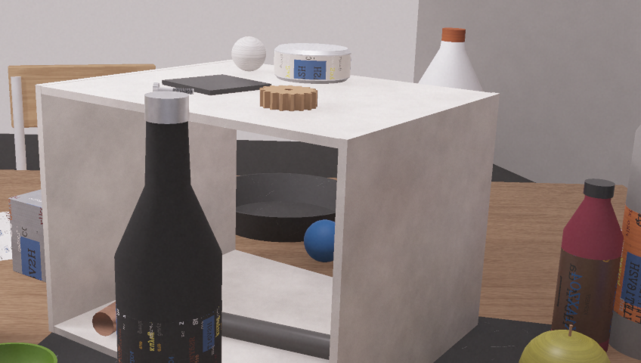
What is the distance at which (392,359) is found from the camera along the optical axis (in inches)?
29.73

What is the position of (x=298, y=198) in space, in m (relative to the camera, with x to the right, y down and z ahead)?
(-0.037, 0.028, 1.353)

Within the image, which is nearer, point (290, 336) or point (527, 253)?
point (290, 336)

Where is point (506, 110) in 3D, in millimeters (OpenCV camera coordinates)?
(1098, -416, 4849)

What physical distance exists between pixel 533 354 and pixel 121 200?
1.549ft

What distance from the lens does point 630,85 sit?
388.0 centimetres

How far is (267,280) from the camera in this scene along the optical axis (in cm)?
101.3

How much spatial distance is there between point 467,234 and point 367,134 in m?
0.261

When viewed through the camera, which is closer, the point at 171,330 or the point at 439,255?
the point at 171,330

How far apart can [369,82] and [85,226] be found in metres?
0.345

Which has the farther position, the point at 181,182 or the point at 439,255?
the point at 439,255

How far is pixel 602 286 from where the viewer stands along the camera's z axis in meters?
0.843

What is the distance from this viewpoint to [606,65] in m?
4.026

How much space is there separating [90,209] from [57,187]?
5.3 centimetres

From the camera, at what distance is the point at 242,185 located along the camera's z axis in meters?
1.337

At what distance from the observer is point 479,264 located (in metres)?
0.902

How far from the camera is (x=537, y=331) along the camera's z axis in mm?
919
